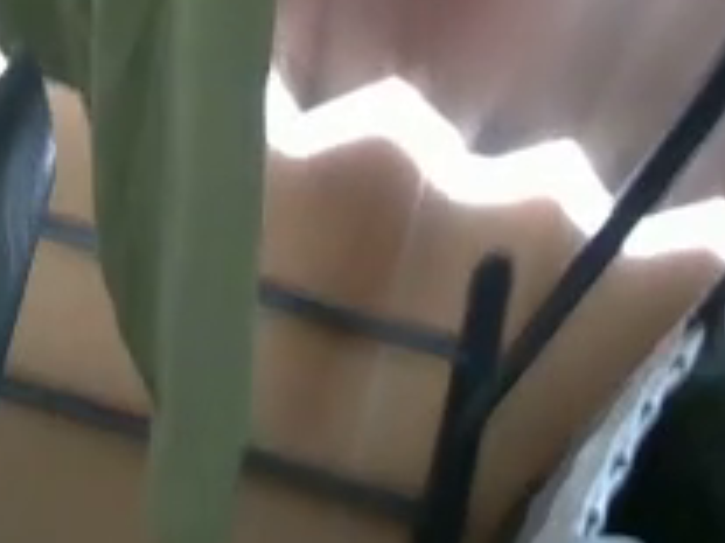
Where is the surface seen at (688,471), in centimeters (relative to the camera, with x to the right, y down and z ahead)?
(30.1, 18.2, 105.8)

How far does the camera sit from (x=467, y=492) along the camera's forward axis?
40.82 inches

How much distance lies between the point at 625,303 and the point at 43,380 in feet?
1.822

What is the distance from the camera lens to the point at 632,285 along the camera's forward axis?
1.143 meters

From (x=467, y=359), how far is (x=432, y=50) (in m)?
0.288

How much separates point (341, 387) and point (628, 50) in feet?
1.306

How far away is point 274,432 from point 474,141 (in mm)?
357

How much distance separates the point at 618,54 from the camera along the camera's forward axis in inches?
39.46

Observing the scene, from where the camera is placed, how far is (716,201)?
3.794ft

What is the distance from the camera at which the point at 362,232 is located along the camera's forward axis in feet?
3.608

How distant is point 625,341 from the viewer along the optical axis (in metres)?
1.116

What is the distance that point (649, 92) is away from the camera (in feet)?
3.409

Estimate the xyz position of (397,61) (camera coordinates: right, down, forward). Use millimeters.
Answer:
(35, -200, 1066)

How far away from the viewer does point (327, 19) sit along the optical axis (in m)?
1.022

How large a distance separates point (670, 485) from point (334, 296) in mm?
353

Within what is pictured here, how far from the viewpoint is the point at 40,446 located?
0.995 m

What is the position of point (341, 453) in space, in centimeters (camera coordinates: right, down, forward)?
(-1.7, 16.1, 103.5)
